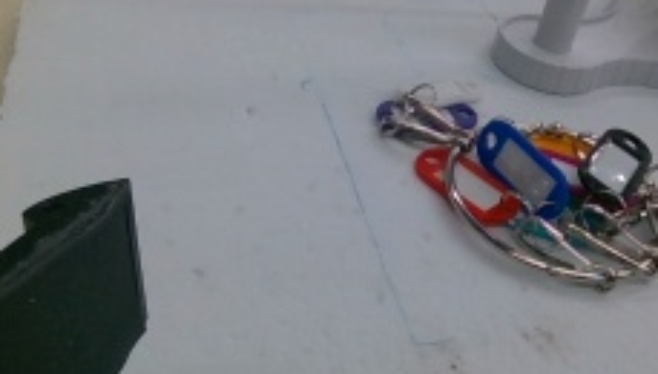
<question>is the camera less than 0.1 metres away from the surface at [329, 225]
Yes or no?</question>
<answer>No</answer>
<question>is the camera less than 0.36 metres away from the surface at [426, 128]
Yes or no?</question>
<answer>Yes</answer>
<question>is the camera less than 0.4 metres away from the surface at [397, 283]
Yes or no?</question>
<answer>Yes</answer>
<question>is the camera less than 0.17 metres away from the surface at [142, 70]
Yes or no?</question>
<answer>No</answer>
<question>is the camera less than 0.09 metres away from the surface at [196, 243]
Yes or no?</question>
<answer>No</answer>
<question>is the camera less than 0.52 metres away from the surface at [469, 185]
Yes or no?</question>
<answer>Yes</answer>
